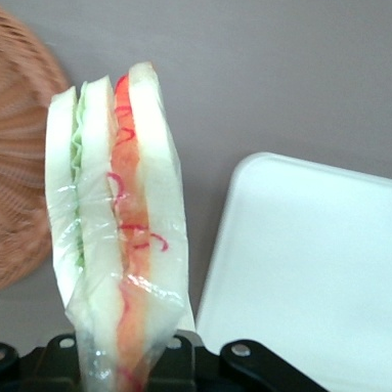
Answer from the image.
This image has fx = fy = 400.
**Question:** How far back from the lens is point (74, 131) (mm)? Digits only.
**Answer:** 146

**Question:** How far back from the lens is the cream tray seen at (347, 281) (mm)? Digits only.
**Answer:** 472

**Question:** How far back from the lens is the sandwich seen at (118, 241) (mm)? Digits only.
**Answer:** 125

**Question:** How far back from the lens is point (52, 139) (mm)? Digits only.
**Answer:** 145

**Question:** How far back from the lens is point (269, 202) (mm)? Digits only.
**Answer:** 442

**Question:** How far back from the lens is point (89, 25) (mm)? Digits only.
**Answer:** 382

